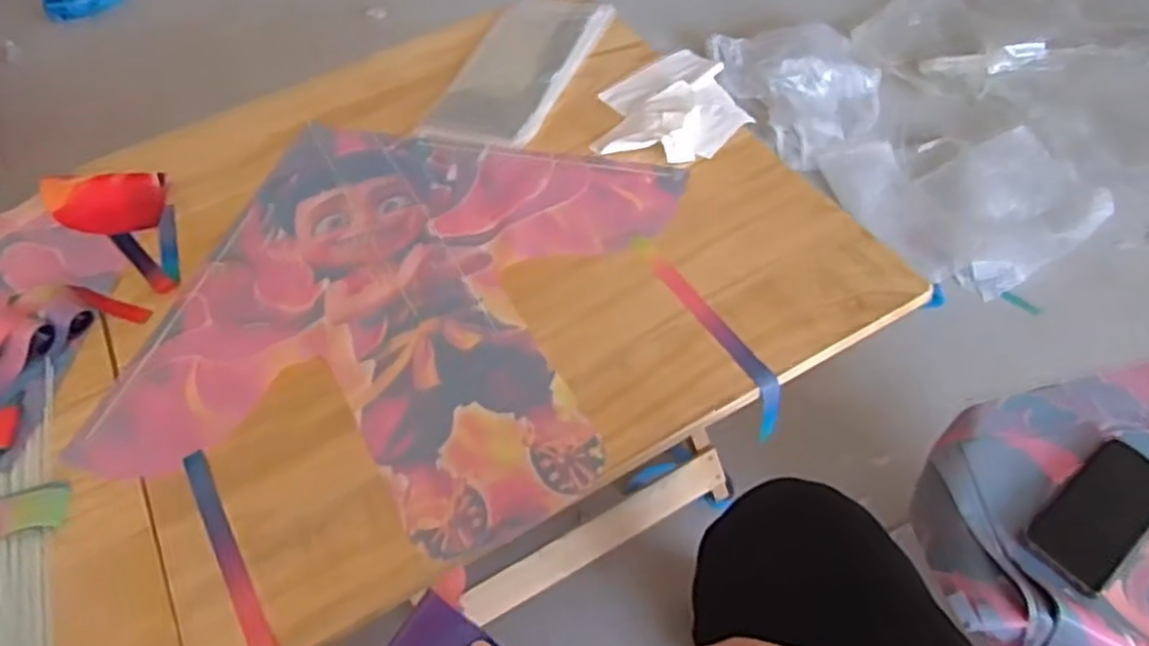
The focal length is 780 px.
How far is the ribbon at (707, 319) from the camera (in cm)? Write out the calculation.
Edge pixels: (644, 238), (772, 435)
Real size ≈ 25.6 cm
Apparent size = √((772 − 644)² + (435 − 238)²) = 235 px
Depth = focal length × real size / apparent size = 780 × 25.6 / 235 = 85.0 cm
